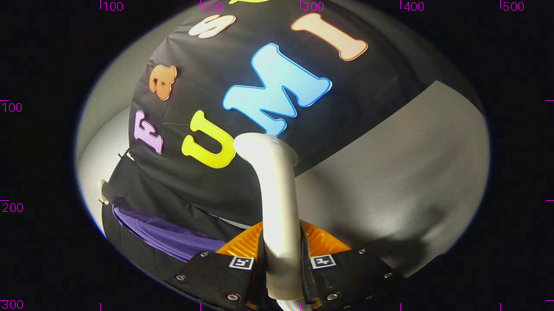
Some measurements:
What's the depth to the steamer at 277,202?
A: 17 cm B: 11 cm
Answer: B
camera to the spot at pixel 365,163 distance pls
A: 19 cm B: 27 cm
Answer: A
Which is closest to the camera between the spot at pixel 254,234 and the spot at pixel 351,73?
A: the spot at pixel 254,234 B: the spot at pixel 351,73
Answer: A
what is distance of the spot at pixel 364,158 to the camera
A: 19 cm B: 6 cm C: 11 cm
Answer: A
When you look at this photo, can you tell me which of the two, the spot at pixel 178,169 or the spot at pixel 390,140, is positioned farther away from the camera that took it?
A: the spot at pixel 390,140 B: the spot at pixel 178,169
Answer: B
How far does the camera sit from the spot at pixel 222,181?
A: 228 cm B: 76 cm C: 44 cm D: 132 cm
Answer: B
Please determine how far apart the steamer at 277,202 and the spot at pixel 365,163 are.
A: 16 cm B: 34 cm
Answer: A
